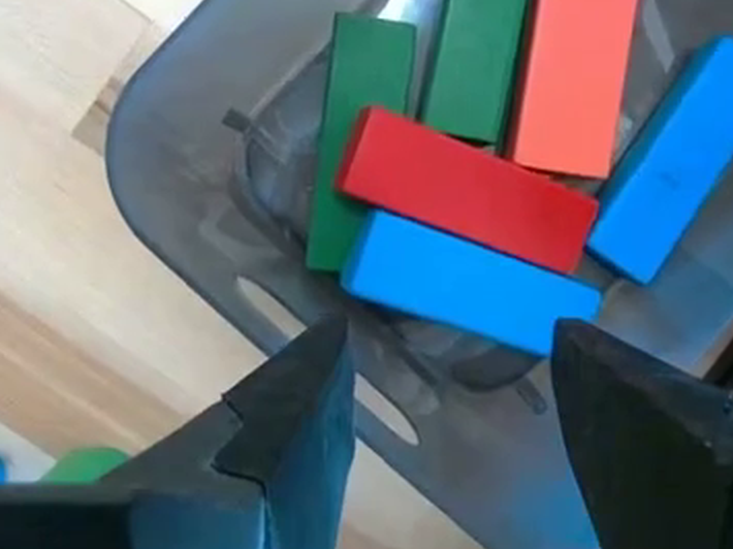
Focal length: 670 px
### does the blue block at [418, 269] fall within 10 centimetres of gripper tips
yes

